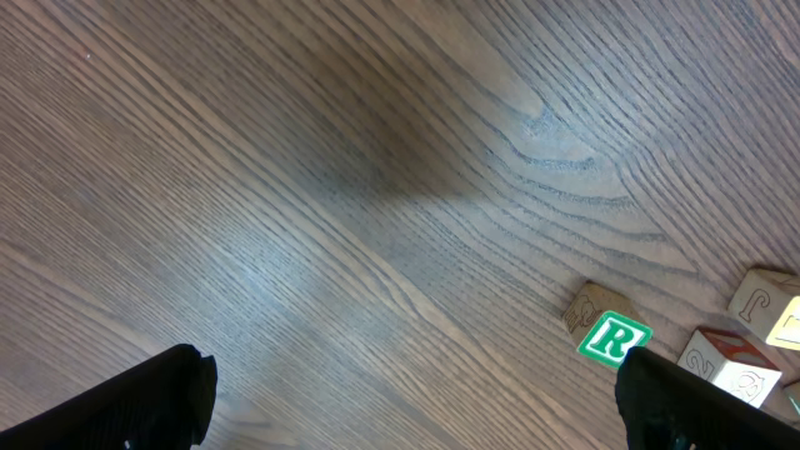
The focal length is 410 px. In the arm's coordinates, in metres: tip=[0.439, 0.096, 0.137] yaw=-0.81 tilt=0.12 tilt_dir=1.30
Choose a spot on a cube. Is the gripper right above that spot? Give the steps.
Cube: pixel (720, 356)
Where the gripper would land: (416, 198)
Offset right in the picture ≈ 0.172 m
Offset up in the picture ≈ -0.078 m
Picture right, in the arm's axes = (cos(yaw), sin(yaw)) = (cos(-0.81), sin(-0.81)) = (0.689, -0.724)
Picture up, in the arm's axes = (-sin(yaw), cos(yaw)) = (0.724, 0.689)
Move = offset right · picture right + offset up · picture up = 0.172 · (0.689, -0.724) + (-0.078) · (0.724, 0.689) = (0.062, -0.178) m
Target = tip + move = (0.439, 0.096) + (0.062, -0.178) = (0.501, -0.082) m
Distance to move = √(0.062² + (-0.178)²) = 0.188 m
Lined up (within 0.02 m)? 0.188 ≥ 0.02, so no
